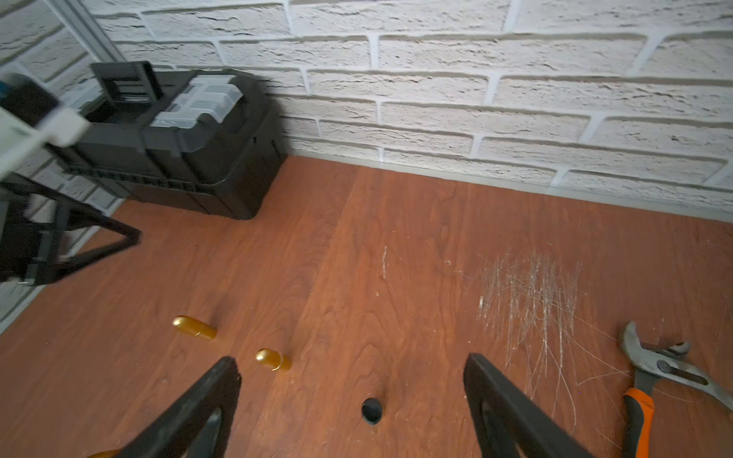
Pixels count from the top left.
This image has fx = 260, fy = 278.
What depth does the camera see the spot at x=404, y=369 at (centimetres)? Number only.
32.5
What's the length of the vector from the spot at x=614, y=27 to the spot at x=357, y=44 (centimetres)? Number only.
29.9
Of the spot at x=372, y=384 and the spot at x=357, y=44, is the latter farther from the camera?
yep
